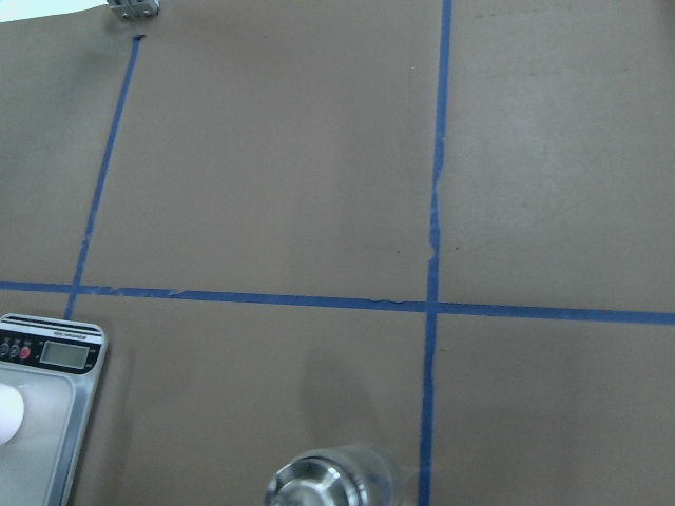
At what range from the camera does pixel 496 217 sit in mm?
455

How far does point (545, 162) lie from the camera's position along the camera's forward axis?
0.460 m

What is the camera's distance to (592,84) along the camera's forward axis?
0.473 meters

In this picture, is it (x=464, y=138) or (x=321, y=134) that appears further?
(x=321, y=134)

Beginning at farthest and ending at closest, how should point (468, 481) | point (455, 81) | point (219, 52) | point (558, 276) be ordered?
point (219, 52)
point (455, 81)
point (558, 276)
point (468, 481)

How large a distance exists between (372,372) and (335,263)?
0.111 meters

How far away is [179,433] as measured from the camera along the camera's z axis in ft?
1.517

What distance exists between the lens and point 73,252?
56.0 centimetres

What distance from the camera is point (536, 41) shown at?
502 mm

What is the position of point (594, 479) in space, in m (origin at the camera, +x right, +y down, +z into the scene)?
(0.196, 0.175, 0.373)

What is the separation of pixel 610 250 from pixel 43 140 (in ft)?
2.180

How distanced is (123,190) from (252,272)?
0.663ft

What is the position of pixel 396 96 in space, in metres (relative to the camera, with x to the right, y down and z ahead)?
(0.061, -0.166, 0.521)

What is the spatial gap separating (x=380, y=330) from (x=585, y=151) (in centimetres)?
25.4

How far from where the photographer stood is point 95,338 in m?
0.494

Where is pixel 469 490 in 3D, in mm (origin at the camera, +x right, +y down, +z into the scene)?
(105, 192, 390)

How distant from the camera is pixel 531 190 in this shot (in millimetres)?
455

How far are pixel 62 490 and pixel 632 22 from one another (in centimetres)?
71.3

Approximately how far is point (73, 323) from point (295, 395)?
0.822ft

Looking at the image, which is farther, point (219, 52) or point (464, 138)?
point (219, 52)

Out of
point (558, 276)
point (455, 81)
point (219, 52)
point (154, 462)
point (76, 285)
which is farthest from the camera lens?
point (219, 52)

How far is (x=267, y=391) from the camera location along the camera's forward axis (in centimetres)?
45.5

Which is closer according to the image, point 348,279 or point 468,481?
point 468,481
